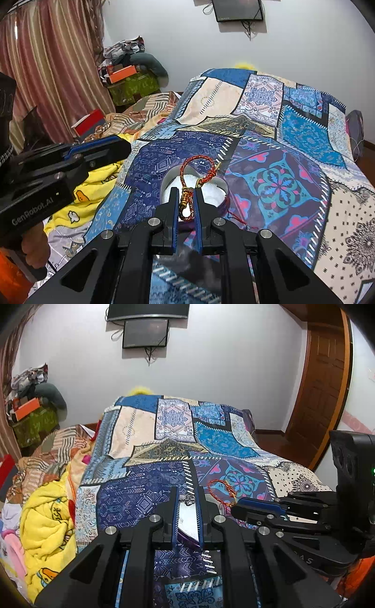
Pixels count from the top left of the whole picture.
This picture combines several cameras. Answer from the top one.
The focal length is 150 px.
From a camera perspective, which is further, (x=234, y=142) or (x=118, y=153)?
(x=234, y=142)

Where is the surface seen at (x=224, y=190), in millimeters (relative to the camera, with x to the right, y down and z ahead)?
(52, 53, 200)

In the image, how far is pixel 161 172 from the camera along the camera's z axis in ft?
0.881

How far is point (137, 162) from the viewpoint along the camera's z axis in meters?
0.325

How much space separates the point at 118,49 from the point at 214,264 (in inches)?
72.63

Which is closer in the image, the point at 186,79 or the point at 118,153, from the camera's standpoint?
the point at 118,153

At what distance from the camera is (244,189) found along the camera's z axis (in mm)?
219

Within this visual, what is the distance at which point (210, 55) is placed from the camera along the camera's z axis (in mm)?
1220

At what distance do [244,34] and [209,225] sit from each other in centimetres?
142.6

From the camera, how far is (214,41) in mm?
1101

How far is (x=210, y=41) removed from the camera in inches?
43.78

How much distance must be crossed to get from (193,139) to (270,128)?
228 mm

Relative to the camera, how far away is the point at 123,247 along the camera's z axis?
0.197 feet

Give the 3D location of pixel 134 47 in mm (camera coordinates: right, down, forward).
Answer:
(-566, -1142, 1278)

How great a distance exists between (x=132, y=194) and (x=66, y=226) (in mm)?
347

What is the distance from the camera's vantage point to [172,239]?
0.068 m

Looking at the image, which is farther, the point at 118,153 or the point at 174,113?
the point at 174,113
